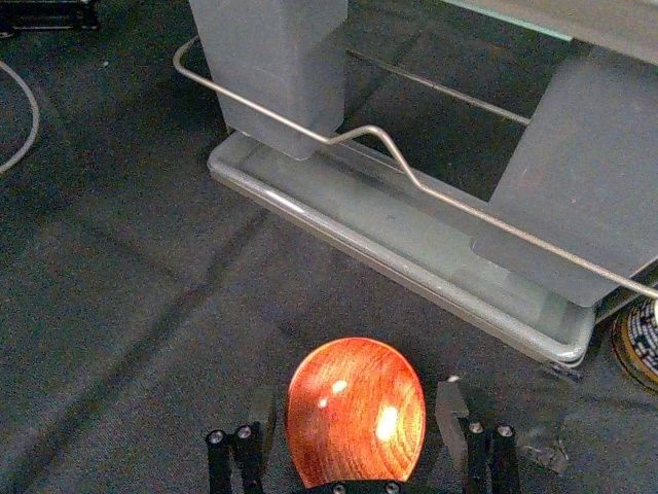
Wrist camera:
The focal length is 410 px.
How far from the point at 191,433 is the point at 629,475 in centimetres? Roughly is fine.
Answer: 20
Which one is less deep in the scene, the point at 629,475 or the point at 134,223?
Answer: point at 629,475
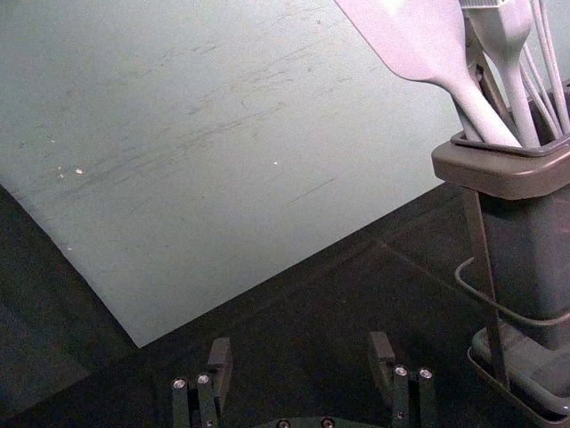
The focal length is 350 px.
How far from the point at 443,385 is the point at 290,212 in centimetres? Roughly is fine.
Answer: 52
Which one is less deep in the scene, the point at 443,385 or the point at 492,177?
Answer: point at 492,177
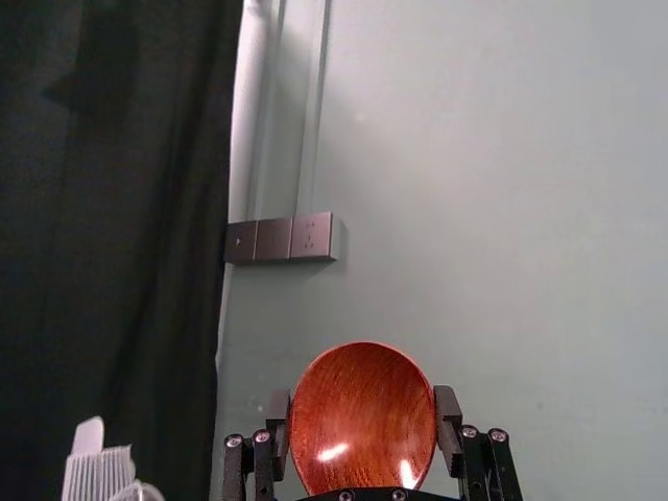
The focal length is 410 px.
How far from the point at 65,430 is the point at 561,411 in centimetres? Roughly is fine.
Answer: 79
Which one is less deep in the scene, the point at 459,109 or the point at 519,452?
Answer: point at 519,452
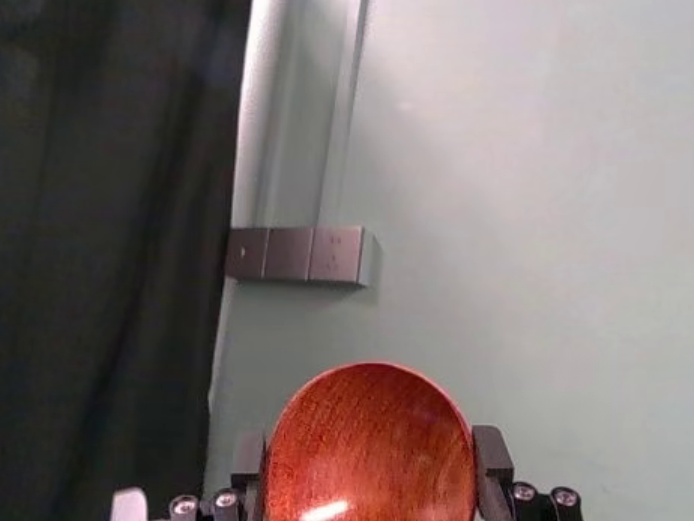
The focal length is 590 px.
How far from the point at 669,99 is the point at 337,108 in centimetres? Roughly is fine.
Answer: 50
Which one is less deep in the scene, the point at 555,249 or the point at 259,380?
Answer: point at 555,249
